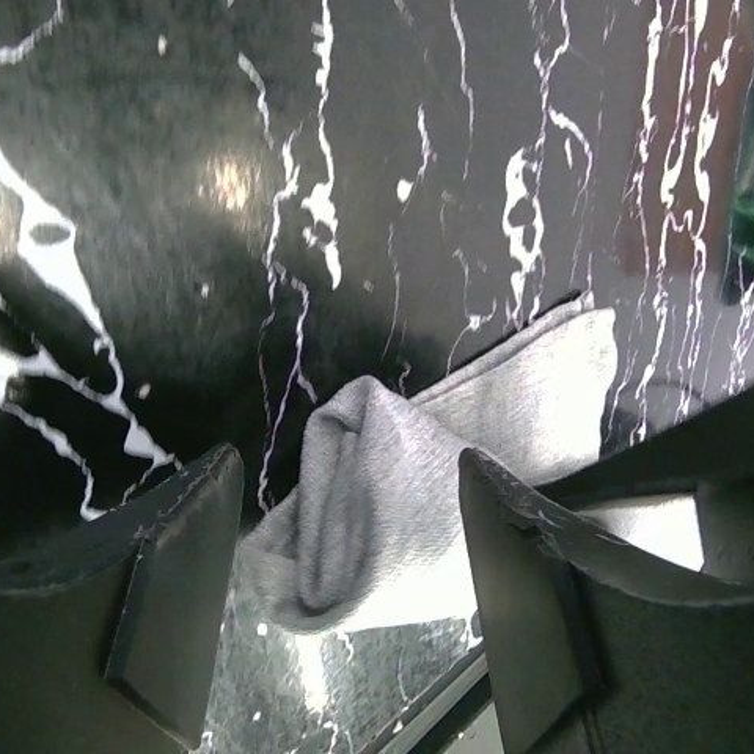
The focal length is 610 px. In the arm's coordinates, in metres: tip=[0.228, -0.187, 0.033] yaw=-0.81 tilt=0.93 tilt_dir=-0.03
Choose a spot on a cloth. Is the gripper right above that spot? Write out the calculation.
Cloth: at (362, 550)
Going straight down, the gripper lands at: (290, 435)
Gap right in the picture ≈ 0.003 m
Gap up in the picture ≈ -0.025 m
Picture right, in the arm's axes = (cos(yaw), sin(yaw)) = (cos(-0.81), sin(-0.81)) = (0.689, -0.724)
Picture up, in the arm's axes = (-sin(yaw), cos(yaw)) = (0.724, 0.689)
Move = gap right · picture right + gap up · picture up = 0.003 · (0.689, -0.724) + (-0.025) · (0.724, 0.689) = (-0.016, -0.019) m
Target = tip + move = (0.228, -0.187) + (-0.016, -0.019) = (0.212, -0.206) m
Length of the move = √((-0.016)² + (-0.019)²) = 0.025 m
Lined up (within 0.02 m)? 0.025 ≥ 0.02, so no
